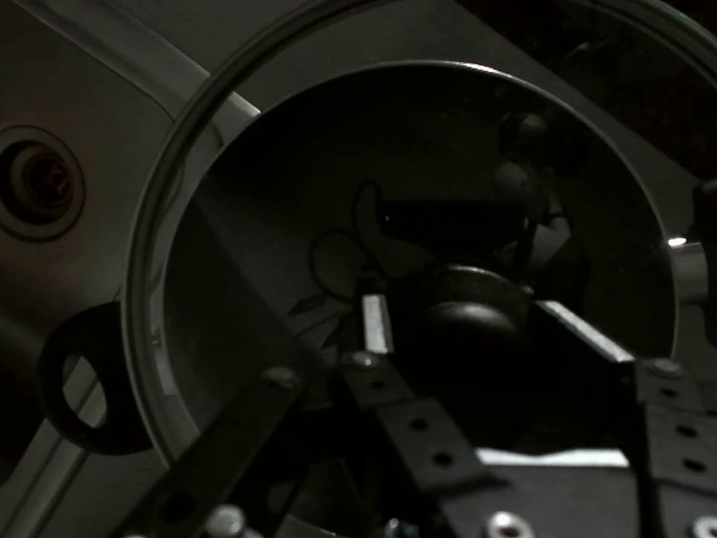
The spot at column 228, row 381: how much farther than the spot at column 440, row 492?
It's 14.9 cm farther away.

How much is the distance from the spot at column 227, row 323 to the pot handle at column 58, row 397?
Just about 14.4 cm.

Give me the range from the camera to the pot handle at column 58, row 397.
30.3 cm.

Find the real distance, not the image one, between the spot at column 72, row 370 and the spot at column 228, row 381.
25.1 cm or so.

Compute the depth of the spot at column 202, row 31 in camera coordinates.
It's 34.4 cm away.

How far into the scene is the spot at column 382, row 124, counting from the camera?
Roughly 21.1 cm from the viewpoint.

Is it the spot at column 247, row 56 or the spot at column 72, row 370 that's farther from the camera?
The spot at column 72, row 370 is farther.

